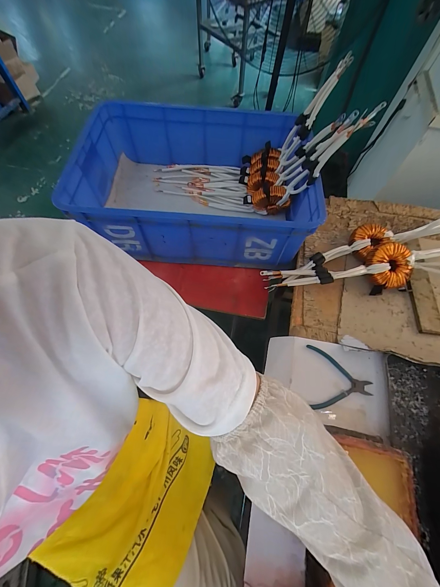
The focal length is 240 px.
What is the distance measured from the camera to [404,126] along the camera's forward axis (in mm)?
1128

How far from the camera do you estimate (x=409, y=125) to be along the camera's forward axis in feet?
3.625

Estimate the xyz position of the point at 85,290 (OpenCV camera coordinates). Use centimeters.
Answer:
(-8.1, -0.2, 14.7)

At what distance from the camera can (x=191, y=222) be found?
1.810ft

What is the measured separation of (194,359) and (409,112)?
151.0cm

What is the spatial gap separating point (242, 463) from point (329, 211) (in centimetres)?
73.3

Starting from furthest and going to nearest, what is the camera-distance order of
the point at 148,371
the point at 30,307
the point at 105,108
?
the point at 105,108, the point at 148,371, the point at 30,307

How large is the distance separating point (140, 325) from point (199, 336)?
0.170ft

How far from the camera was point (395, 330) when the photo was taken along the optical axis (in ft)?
1.918

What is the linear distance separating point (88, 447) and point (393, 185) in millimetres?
1512

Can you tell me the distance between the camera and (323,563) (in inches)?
9.46

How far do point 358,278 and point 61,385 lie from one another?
0.673m

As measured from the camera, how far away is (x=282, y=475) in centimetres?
21.7

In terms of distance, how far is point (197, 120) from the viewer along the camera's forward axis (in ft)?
2.430

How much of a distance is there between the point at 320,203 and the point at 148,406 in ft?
1.848

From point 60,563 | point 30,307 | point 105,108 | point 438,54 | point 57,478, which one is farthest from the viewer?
point 438,54

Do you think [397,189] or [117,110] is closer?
[117,110]

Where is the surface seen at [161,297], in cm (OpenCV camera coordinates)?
(-4.4, 0.3, 18.5)

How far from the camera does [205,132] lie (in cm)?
79.1

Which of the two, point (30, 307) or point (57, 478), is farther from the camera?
point (57, 478)

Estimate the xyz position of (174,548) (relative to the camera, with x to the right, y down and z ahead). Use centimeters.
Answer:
(-7.7, 43.3, 41.4)

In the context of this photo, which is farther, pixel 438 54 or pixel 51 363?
pixel 438 54

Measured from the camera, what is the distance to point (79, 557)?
1.249ft
